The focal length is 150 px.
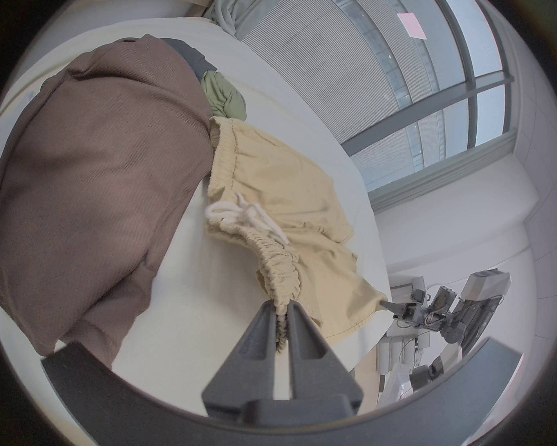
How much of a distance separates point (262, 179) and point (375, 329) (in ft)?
2.365

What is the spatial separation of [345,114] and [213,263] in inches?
60.40

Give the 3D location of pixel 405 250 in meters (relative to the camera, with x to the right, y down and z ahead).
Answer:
(1.664, 0.350, 1.595)

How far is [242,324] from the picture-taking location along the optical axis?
15.3cm

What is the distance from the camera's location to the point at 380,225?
188.4 centimetres

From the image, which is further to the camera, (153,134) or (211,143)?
(211,143)

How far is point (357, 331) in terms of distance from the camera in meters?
0.350

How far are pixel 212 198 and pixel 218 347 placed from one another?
0.165m

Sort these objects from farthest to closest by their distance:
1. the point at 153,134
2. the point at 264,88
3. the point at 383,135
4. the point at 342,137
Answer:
the point at 342,137 → the point at 383,135 → the point at 264,88 → the point at 153,134

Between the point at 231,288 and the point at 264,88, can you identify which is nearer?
the point at 231,288

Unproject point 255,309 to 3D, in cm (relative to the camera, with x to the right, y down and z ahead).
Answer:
(-2.9, 10.8, 17.3)

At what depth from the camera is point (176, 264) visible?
0.130 meters

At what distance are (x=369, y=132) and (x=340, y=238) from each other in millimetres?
1407

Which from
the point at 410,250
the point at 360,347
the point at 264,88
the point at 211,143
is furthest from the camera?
the point at 410,250

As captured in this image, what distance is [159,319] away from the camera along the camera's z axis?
98mm

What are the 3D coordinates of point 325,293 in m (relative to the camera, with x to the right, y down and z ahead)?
(0.092, 0.136, 0.271)

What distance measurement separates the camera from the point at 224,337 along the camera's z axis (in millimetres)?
133

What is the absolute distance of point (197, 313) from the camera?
0.413 ft

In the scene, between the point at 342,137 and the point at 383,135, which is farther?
the point at 342,137

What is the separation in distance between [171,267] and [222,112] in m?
0.260

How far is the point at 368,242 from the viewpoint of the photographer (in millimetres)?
697

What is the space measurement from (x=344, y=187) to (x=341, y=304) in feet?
1.748

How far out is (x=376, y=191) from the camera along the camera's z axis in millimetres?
1666
